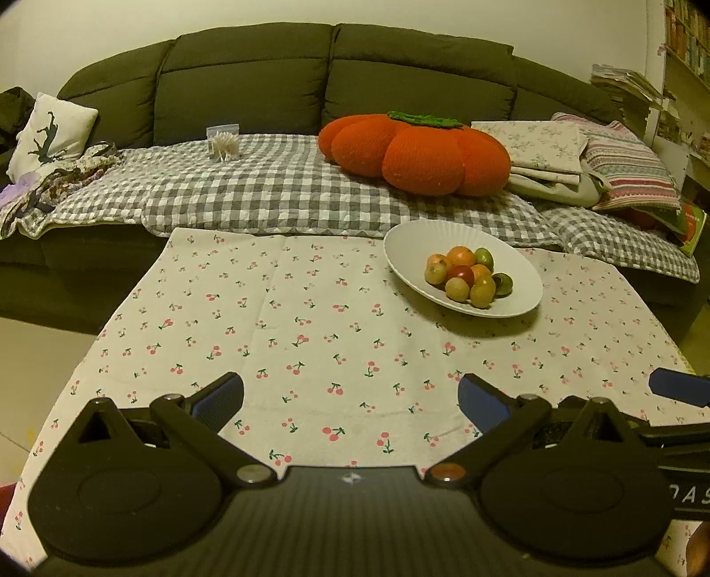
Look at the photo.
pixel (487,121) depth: 764 millimetres
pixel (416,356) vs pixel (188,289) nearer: Pixel (416,356)
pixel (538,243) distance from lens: 487 millimetres
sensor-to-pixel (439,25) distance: 850 millimetres
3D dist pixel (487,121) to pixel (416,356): 773 millimetres
